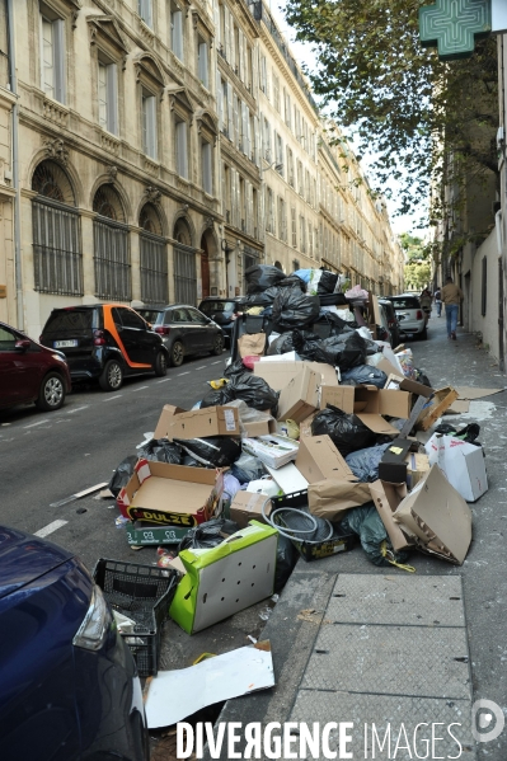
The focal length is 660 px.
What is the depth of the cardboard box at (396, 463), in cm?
412.1
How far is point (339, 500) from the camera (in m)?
4.098
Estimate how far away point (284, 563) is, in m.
3.824
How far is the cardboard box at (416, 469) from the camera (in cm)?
442.6
